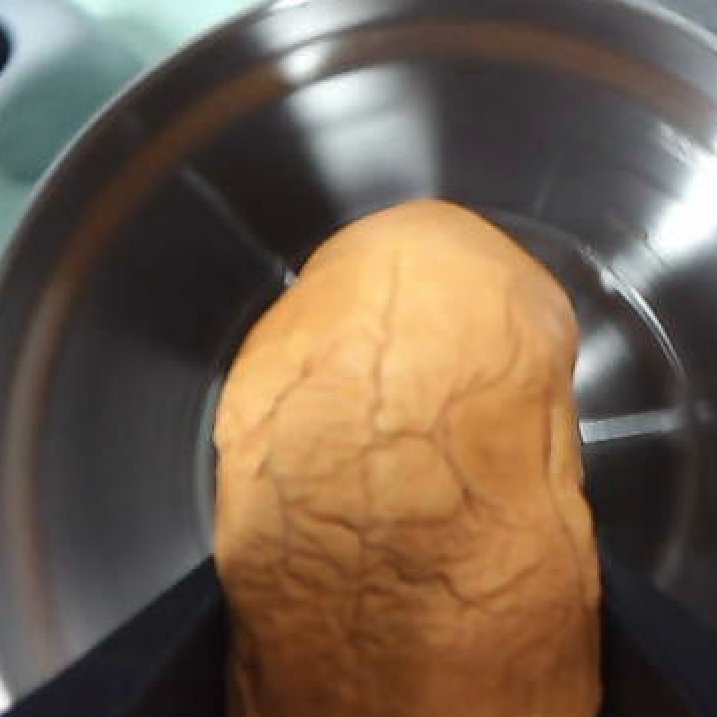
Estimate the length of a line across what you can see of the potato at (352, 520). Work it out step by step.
True size ≈ 4.7 cm
Edge pixels: (214, 520), (592, 520)
Size in pixels = 592 − 214 = 378 px
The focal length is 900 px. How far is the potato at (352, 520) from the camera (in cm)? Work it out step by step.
Distance = focal length × true size / size in pixels = 900 × 4.7 / 378 = 11.2 cm
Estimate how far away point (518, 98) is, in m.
0.162
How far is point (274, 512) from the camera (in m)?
0.108
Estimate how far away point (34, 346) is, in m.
0.147
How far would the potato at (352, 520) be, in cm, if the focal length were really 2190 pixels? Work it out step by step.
Distance = focal length × true size / size in pixels = 2190 × 4.7 / 378 = 27.2 cm
